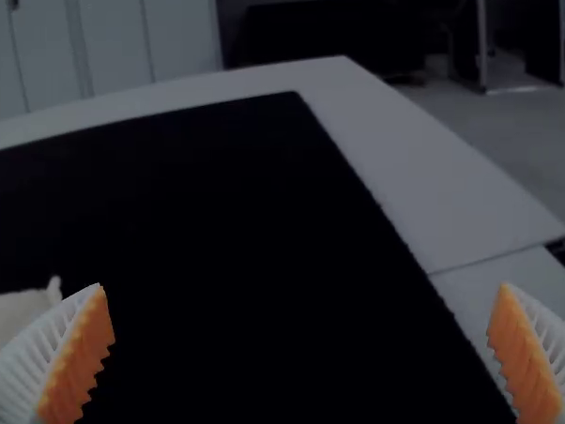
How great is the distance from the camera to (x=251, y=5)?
12.151ft

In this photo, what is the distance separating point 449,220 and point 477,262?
75 millimetres

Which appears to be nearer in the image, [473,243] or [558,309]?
[558,309]

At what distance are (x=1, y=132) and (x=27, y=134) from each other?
11.2 centimetres

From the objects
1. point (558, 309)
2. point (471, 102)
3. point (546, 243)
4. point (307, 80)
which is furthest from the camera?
point (471, 102)

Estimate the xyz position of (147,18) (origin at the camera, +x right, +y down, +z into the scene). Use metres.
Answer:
(-0.906, -1.298, 3.143)

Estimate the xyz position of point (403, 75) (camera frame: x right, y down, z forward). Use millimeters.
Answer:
(818, -933, 3359)

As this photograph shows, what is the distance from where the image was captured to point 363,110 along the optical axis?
2.661ft

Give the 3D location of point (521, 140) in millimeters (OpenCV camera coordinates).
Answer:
(1267, -386, 2477)

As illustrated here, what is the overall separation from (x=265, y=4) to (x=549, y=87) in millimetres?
2242

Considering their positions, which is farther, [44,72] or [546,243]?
[44,72]

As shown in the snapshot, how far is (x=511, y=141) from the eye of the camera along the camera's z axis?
2478 millimetres

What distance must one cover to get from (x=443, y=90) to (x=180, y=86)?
102.39 inches

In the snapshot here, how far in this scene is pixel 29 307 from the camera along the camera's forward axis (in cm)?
41.4

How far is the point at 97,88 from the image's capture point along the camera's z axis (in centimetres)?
332.7

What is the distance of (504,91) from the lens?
10.375 feet

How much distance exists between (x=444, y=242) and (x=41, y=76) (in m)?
3.419

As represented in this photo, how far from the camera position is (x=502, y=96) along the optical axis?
3099 mm

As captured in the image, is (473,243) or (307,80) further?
(307,80)

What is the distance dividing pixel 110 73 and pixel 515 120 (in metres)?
2.654

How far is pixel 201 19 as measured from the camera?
3.216 m

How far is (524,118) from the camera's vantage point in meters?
2.742

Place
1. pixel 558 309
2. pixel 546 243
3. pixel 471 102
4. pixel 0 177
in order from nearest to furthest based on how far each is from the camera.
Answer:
1. pixel 558 309
2. pixel 546 243
3. pixel 0 177
4. pixel 471 102
